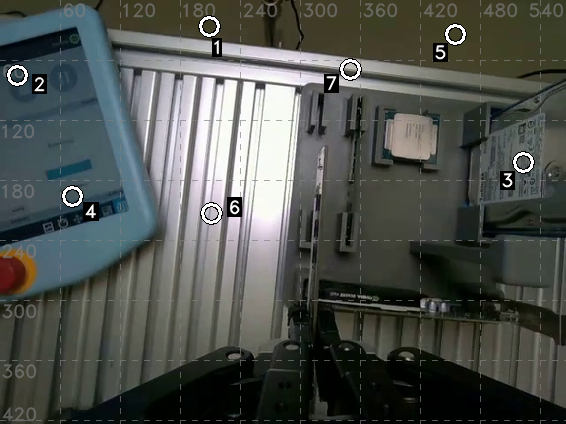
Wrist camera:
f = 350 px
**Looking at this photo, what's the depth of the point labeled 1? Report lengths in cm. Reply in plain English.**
About 122.4 centimeters.

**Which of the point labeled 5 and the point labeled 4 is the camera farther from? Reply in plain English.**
It would be the point labeled 5.

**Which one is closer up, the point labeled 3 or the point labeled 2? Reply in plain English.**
Should be the point labeled 3.

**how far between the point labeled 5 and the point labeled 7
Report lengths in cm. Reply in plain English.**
Roughly 123.0 centimeters in a straight line.

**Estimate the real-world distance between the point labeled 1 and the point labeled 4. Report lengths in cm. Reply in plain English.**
It's about 114.5 centimeters.

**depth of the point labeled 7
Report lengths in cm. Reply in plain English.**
34.0 centimeters.

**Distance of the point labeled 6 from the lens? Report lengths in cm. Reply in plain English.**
The point labeled 6 sits about 33.1 centimeters away.

